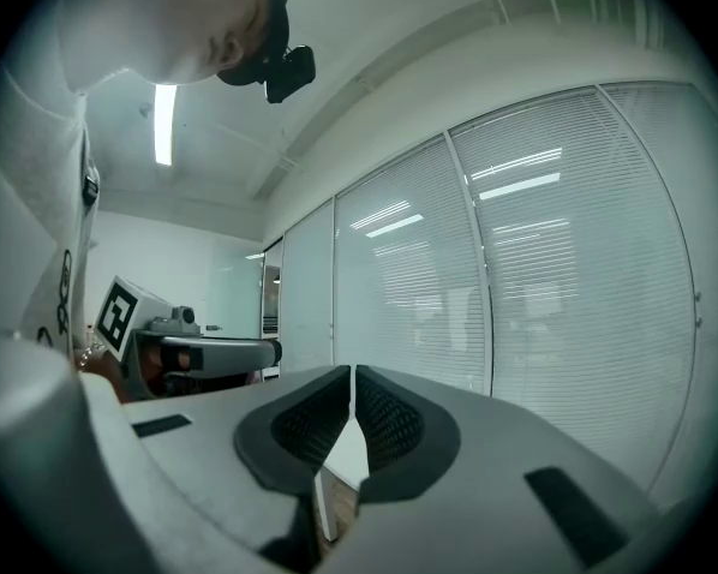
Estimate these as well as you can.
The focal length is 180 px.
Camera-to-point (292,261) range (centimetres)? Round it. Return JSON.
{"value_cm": 204}
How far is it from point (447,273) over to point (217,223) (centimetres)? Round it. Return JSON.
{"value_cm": 331}
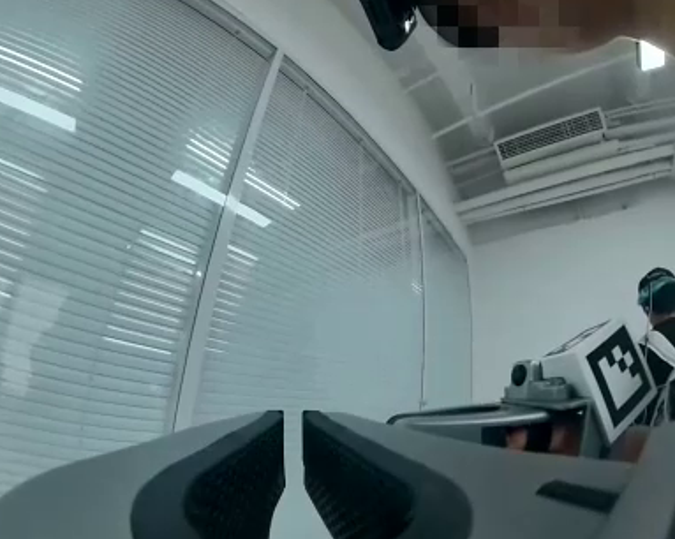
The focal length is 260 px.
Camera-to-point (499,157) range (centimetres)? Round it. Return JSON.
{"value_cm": 186}
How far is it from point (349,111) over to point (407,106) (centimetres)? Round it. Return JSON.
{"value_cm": 111}
